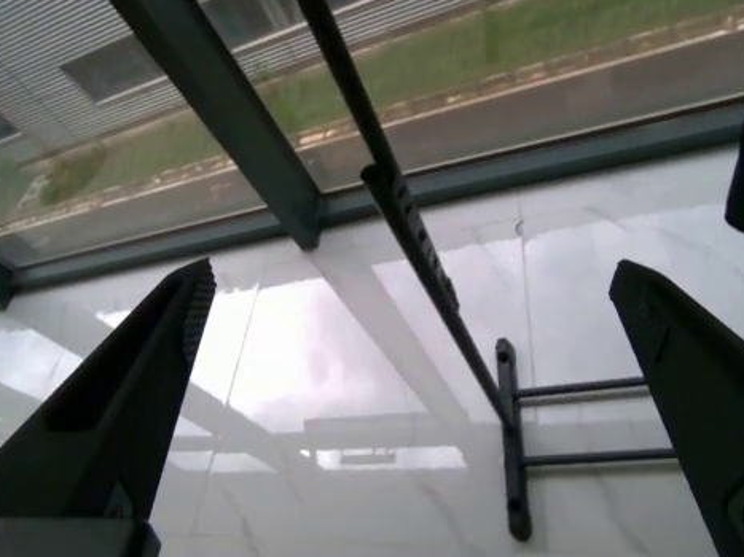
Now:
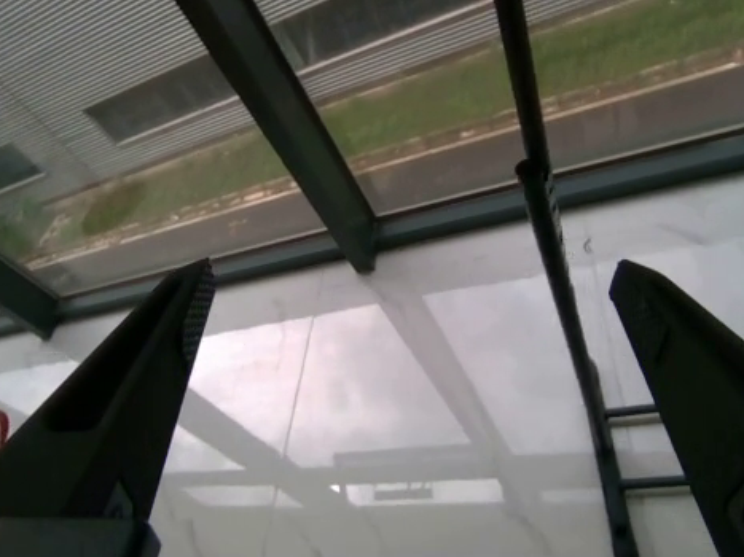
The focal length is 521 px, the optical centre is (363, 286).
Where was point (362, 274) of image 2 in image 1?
[306, 251]
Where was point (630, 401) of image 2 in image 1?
[541, 382]
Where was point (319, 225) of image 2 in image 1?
[262, 202]
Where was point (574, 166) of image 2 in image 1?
[511, 147]
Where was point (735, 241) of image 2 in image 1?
[655, 226]
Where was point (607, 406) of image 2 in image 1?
[520, 387]
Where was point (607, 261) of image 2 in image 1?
[536, 244]
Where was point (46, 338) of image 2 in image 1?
[2, 308]
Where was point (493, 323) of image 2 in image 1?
[424, 302]
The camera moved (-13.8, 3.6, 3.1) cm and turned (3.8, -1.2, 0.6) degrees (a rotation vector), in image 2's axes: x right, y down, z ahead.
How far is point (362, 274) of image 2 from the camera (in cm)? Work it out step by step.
Match in image 1: (306, 251)
Lens distortion: small
Without the rotation = (306, 251) rotated by (-3.8, 1.2, -0.6) degrees = (317, 286)
Parallax in x = 317 - 362 = -45 px
Pixels from centre = 317 - 363 = -46 px
Depth = (focal length * move right - pixels from centre * move ahead) / parallax = (521 * (-13.8) - (-46) * 3.1) / (-45) = (-7189.8 - (-142.6)) / (-45) = -7047.2 / (-45) = 156.6 cm
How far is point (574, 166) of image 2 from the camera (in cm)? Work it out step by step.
Match in image 1: (511, 147)
Lens distortion: small
Without the rotation = (511, 147) rotated by (-3.8, 1.2, -0.6) degrees = (519, 181)
Parallax in x = 519 - 574 = -55 px
Pixels from centre = 519 - 363 = 156 px
Depth = (focal length * move right - pixels from centre * move ahead) / parallax = (521 * (-13.8) - 156 * 3.1) / (-55) = (-7189.8 - 483.6) / (-55) = -7673.4 / (-55) = 139.5 cm
